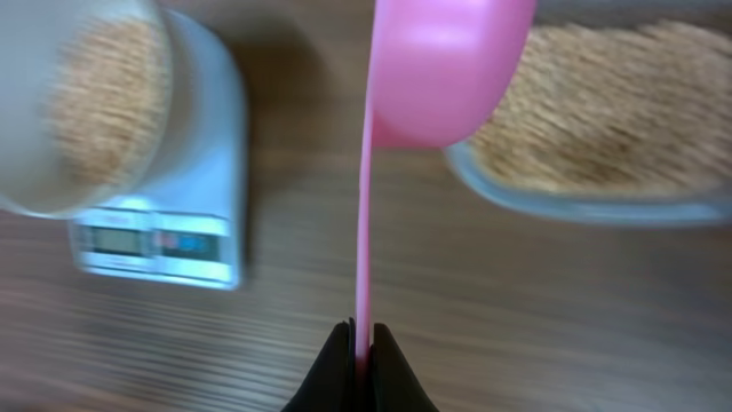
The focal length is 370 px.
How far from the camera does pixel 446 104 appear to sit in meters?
0.110

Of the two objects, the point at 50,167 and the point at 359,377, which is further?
the point at 50,167

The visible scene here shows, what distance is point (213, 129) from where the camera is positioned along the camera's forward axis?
0.904 feet

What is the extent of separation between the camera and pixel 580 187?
0.708 ft

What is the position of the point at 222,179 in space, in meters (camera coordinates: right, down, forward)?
(-0.107, -0.020, 0.284)

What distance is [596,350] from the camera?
0.832 ft

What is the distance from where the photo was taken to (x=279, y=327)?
30.4cm

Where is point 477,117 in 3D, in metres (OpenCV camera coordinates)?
(0.036, -0.027, 0.115)

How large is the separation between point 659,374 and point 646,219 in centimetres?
13.6

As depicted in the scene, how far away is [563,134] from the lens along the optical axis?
22.6 centimetres

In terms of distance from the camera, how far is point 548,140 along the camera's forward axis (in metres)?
0.226

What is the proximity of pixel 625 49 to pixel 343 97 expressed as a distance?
0.595 ft

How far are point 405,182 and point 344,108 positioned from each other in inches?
2.89

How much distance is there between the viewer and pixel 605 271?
0.821 feet

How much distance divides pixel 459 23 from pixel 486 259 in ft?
0.649

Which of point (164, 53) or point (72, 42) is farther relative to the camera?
point (72, 42)

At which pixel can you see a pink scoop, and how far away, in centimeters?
[447, 70], 10.5 centimeters

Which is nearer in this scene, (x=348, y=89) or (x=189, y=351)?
(x=348, y=89)
